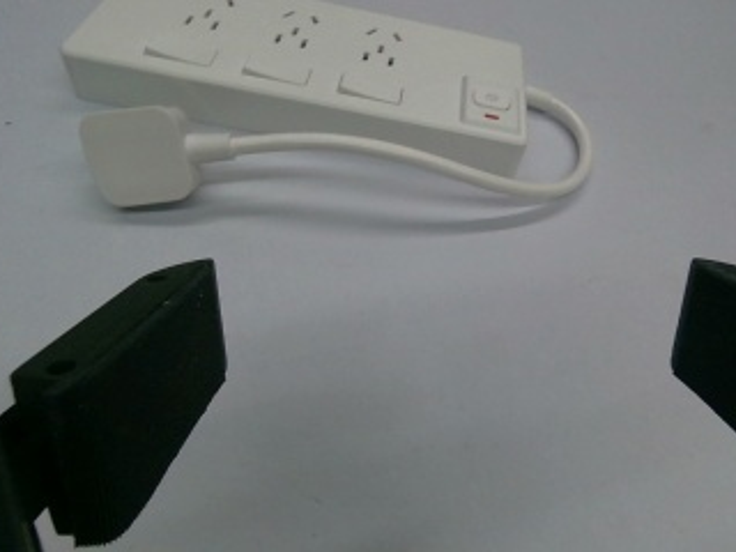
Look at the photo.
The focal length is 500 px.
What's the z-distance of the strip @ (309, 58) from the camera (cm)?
24.4cm.
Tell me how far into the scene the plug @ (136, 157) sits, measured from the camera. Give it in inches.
7.8in.
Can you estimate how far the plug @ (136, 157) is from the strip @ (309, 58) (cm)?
9.6cm.
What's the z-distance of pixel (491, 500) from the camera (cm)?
16.1cm.
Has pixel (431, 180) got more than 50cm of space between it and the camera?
No.
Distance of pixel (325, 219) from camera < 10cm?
No.
